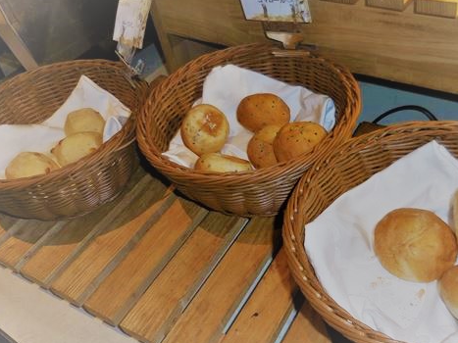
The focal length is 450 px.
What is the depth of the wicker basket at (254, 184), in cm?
56.6
